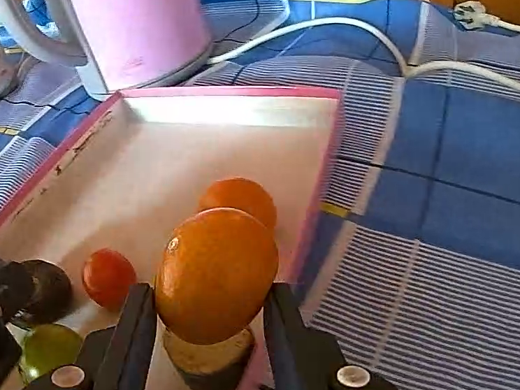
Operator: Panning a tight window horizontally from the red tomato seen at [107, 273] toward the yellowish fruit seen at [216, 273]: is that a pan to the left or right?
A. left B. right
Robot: B
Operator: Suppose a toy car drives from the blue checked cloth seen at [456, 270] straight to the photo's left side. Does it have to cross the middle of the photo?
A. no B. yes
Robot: B
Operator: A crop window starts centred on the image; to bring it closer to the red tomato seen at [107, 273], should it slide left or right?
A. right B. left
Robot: B
